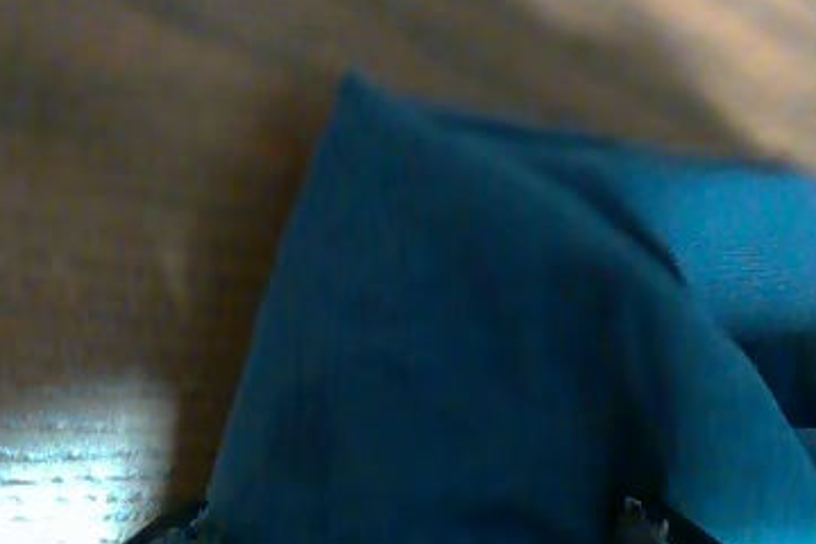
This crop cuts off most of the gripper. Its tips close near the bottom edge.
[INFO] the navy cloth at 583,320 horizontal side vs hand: Right
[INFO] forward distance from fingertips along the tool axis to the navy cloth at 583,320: 4.2 cm
